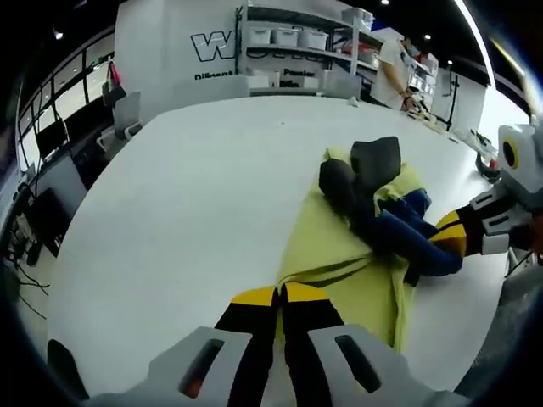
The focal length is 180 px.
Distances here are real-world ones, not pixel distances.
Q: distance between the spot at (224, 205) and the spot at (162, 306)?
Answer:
12.8 centimeters
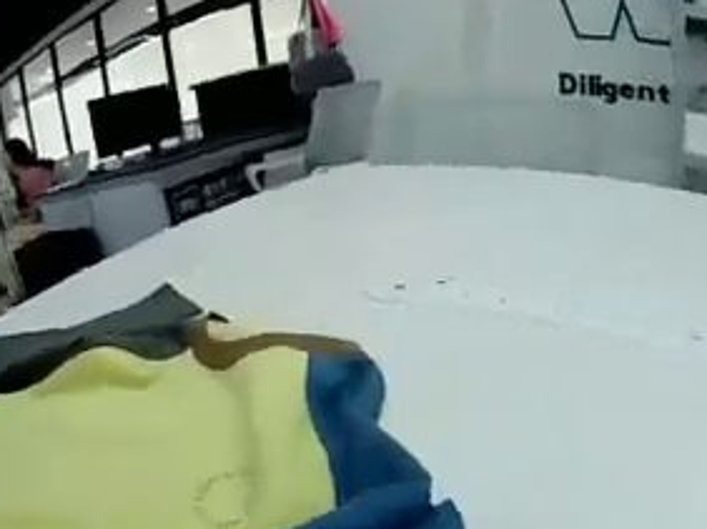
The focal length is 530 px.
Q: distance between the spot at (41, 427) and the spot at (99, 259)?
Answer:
231.2 centimeters
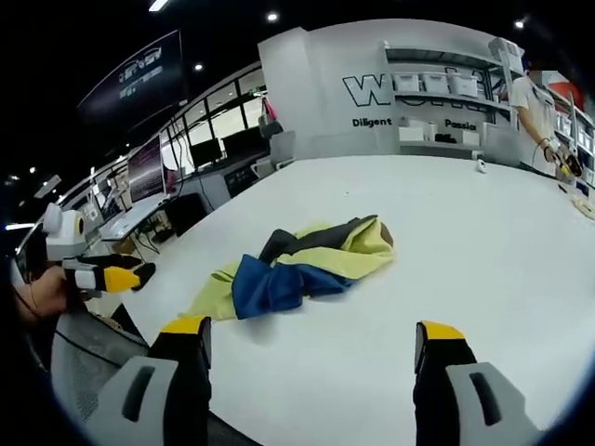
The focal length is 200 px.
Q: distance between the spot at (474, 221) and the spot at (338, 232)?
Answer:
32.8 centimeters
